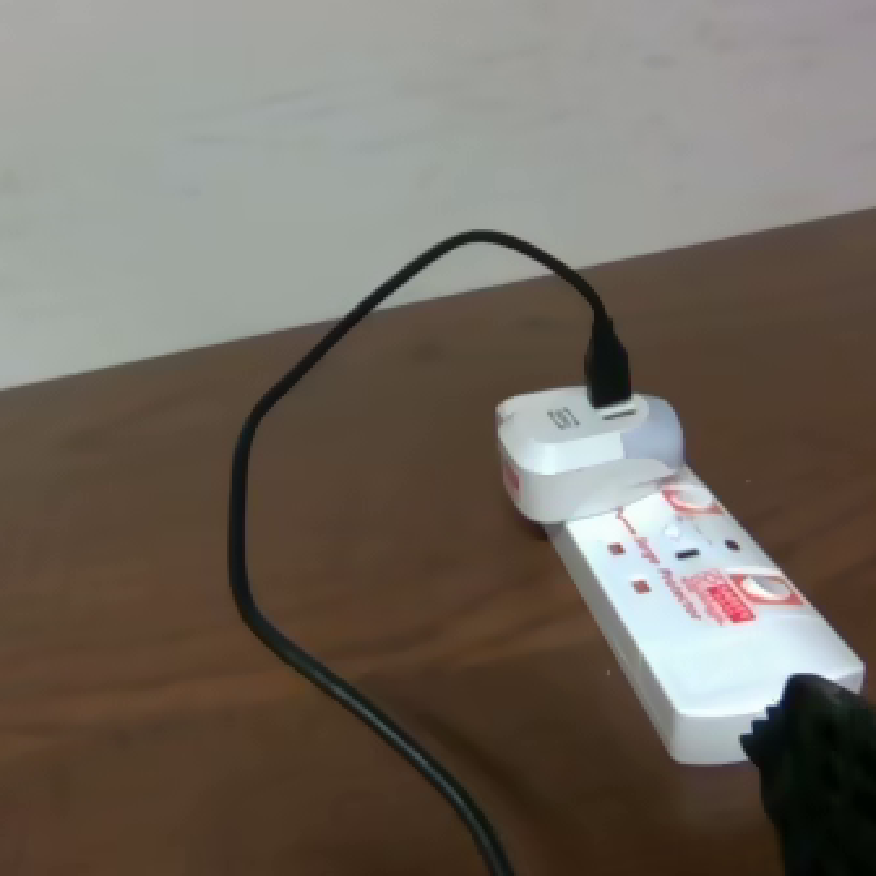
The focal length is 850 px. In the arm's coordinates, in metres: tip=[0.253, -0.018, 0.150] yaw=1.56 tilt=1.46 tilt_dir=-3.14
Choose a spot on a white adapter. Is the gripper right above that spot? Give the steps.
White adapter: pixel (710, 624)
Where the gripper would land: below the picture
Error right in the picture ≈ 0.106 m
Error up in the picture ≈ 0.148 m
Picture right, in the arm's axes = (cos(yaw), sin(yaw)) = (cos(1.56), sin(1.56)) = (0.011, 1.000)
Picture up, in the arm's axes = (-sin(yaw), cos(yaw)) = (-1.000, 0.011)
Move = error right · picture right + error up · picture up = 0.106 · (0.011, 1.000) + 0.148 · (-1.000, 0.011) = (-0.147, 0.108) m
New position = tip + move = (0.253, -0.018) + (-0.147, 0.108) = (0.106, 0.090) m
Length of the move = √((-0.147)² + 0.108²) = 0.182 m
Lined up (within 0.02 m)? 0.182 ≥ 0.02, so no
